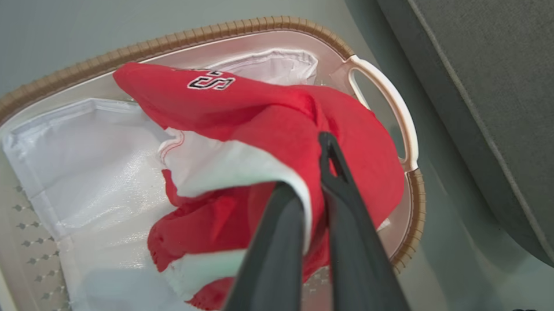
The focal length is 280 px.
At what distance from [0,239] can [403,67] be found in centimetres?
50.2

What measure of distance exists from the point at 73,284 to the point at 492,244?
21.35 inches

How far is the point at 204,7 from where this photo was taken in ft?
1.258

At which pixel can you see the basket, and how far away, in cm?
(168, 42), 19.9 cm

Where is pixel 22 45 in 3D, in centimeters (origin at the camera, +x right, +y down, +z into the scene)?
(-28.7, -12.4, 32.5)

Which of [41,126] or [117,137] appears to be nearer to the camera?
[41,126]

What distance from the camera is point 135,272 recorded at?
248mm

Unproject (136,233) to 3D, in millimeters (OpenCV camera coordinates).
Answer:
(-116, 64, 254)

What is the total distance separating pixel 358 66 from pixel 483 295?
418 millimetres

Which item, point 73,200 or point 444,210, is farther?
point 444,210

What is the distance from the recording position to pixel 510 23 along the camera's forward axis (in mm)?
239

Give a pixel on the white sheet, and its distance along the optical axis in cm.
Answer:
[87,157], 23.0 cm

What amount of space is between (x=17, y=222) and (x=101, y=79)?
108 millimetres

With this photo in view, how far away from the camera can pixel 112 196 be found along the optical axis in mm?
249

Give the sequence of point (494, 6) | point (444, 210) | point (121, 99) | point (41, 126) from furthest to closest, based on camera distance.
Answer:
point (444, 210)
point (494, 6)
point (121, 99)
point (41, 126)

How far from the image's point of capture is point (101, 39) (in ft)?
1.137

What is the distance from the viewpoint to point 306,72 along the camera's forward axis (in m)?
0.268

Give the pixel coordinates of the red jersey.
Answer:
(260, 118)

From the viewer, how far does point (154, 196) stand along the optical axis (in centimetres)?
25.8

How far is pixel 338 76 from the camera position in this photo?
262 mm
